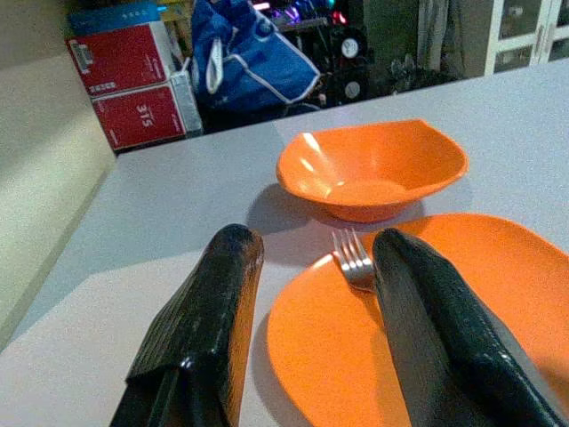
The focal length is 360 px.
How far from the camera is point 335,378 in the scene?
0.216 metres

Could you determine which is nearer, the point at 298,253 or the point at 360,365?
the point at 360,365

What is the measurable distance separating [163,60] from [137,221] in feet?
1.244

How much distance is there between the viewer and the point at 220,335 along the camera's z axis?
0.060m

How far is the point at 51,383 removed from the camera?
260 millimetres

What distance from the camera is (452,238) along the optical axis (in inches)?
11.93

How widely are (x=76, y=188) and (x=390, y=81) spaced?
0.717m

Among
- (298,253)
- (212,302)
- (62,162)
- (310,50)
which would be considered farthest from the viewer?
(310,50)

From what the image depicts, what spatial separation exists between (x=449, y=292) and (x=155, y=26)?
774 mm

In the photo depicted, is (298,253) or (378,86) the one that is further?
(378,86)

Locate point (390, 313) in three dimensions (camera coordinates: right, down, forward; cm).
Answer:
(2.6, 2.5, 9.1)

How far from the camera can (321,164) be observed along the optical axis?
0.425m

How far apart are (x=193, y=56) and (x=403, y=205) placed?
604 millimetres

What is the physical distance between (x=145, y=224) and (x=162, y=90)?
368 millimetres

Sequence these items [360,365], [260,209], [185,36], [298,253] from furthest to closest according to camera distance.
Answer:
1. [185,36]
2. [260,209]
3. [298,253]
4. [360,365]

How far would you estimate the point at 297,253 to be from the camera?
1.099 feet

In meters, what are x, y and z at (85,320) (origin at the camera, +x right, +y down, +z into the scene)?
(-0.173, 0.091, 0.311)

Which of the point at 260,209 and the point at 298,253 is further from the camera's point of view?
the point at 260,209

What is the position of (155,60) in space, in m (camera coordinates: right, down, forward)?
(-0.246, -0.286, 0.672)

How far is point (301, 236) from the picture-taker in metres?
0.358

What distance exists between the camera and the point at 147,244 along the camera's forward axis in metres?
0.399

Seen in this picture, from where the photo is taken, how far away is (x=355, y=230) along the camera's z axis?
34.6cm

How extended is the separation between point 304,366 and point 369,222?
166mm
